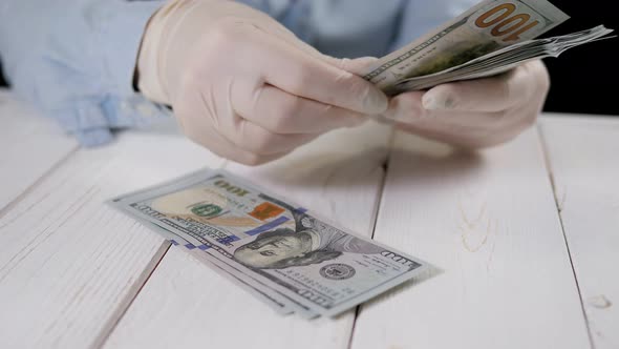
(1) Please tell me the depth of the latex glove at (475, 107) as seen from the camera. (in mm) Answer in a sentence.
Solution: The range from the camera to the latex glove at (475, 107) is 521 mm.
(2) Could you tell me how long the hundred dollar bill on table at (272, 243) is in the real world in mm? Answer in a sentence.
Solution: Taking its longest dimension, the hundred dollar bill on table at (272, 243) measures about 142 mm.
